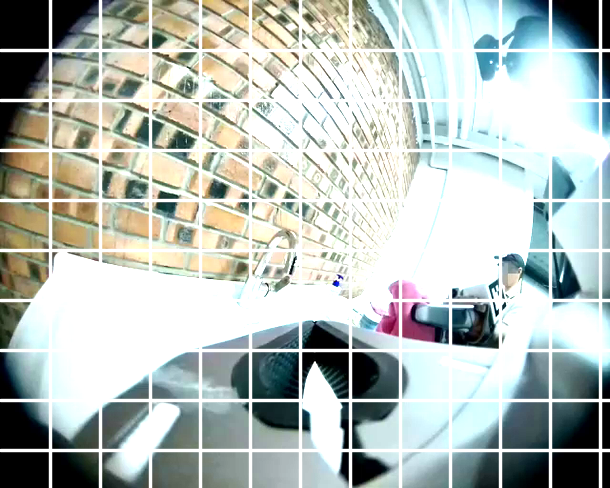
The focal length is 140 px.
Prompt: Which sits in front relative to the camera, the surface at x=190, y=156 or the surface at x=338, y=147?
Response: the surface at x=190, y=156

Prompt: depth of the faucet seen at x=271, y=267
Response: 51 cm

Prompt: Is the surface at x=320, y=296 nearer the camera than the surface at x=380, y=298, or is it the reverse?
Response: the surface at x=320, y=296

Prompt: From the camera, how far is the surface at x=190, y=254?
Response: 30 cm

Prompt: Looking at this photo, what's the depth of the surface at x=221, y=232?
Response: 34 cm

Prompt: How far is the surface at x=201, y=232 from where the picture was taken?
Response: 31 cm

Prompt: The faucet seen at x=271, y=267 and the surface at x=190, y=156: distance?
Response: 41 cm

